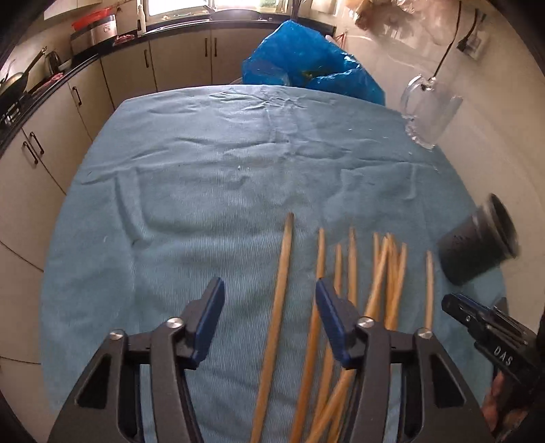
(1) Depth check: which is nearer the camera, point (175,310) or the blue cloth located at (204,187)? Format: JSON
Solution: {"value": "point (175,310)"}
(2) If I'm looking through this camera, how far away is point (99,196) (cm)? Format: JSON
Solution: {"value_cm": 17.9}
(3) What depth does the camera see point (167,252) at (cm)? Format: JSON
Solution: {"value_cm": 16.3}
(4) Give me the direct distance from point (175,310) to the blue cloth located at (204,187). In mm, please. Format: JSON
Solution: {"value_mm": 121}
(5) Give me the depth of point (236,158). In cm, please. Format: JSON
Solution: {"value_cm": 22.6}
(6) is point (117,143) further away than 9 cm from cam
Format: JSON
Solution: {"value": true}
